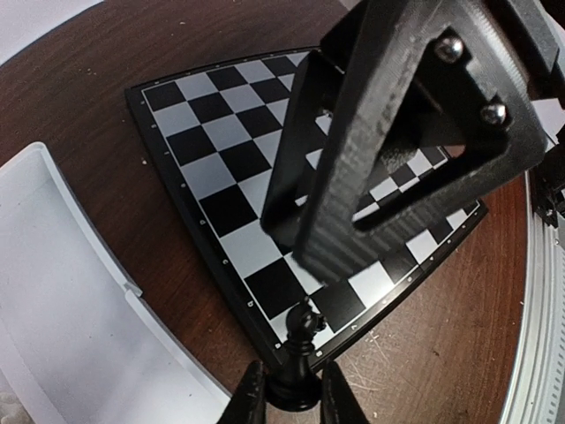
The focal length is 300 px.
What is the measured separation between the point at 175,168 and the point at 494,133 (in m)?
0.199

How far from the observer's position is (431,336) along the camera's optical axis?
221 millimetres

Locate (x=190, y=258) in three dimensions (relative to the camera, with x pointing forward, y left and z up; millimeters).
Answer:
(199, 70, -26)

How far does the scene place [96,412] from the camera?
0.442 feet

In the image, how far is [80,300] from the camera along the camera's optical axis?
16.1cm

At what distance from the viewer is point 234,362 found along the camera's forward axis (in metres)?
0.178

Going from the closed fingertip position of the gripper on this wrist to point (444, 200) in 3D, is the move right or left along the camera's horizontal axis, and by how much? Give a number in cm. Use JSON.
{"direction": "right", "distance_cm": 4.0}

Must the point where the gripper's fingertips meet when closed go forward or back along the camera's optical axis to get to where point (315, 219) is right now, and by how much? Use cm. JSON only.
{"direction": "back", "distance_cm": 2.5}

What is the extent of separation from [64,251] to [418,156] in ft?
1.072

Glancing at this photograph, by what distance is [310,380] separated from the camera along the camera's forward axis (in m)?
0.083

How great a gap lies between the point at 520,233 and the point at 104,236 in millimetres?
458

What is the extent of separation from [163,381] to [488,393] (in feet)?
0.937

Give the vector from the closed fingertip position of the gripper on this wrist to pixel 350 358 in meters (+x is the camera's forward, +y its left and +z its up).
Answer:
(0.105, -0.042, -0.047)

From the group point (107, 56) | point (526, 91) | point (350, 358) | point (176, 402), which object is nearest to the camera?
point (526, 91)

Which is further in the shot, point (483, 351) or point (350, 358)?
point (483, 351)

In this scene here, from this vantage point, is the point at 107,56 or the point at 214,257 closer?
the point at 214,257

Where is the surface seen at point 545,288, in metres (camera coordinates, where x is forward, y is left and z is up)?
(0.289, -0.341, -0.091)

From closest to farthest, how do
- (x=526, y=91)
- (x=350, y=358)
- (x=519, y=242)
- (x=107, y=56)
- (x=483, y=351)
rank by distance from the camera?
(x=526, y=91)
(x=350, y=358)
(x=483, y=351)
(x=107, y=56)
(x=519, y=242)

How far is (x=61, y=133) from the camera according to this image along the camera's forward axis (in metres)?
0.207

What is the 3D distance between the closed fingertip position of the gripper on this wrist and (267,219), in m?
0.057

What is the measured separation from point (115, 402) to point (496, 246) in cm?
39.0

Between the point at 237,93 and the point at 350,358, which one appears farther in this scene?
the point at 237,93

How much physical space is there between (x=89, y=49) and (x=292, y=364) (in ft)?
1.252

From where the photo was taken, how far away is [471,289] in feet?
0.830

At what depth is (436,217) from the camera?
7.3 cm

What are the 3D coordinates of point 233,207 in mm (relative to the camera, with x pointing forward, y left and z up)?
(205, 40, 9)

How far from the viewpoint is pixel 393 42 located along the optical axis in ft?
0.176
